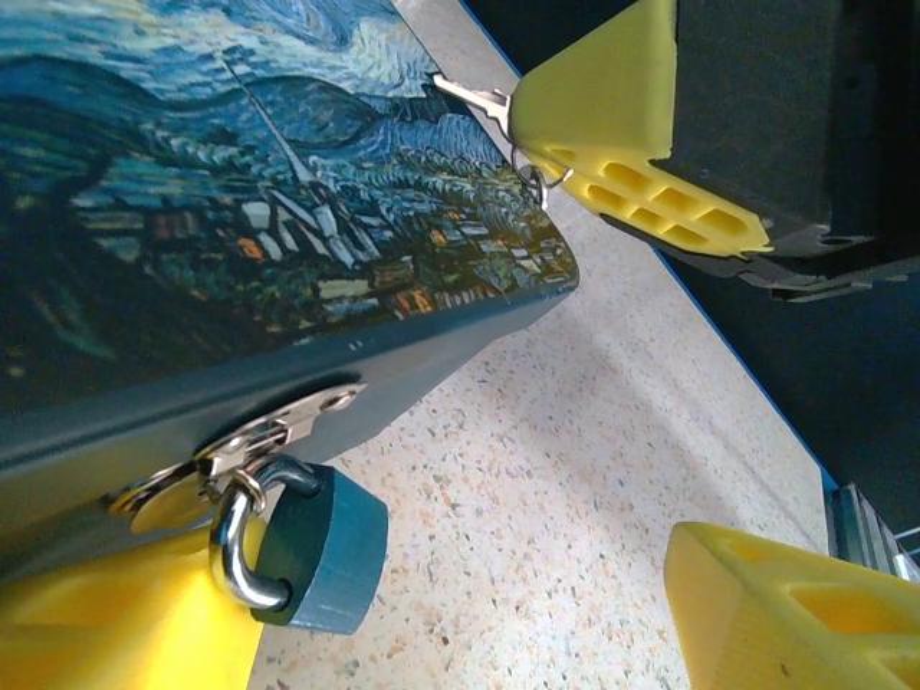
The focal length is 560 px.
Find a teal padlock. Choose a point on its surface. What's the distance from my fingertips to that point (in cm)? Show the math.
Where the fingertips would meet: pixel (467, 549), depth: about 9.3 cm
Teal padlock: pixel (319, 541), depth: about 7.9 cm
Forward = object depth - fingertip depth = 7.9 - 9.3 = -1.4 cm
Right of the fingertips: about -2.1 cm
Down from the fingertips: about -0.6 cm
Straight-line distance = sqrt(forward^2 + right^2 + down^2) = sqrt((-1.4)^2 + (-2.1)^2 + (-0.6)^2) = 2.6 cm
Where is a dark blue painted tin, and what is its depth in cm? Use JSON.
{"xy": [216, 201], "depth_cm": 5.8}
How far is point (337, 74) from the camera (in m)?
0.093
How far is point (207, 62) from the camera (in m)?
0.070
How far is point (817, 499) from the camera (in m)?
0.438
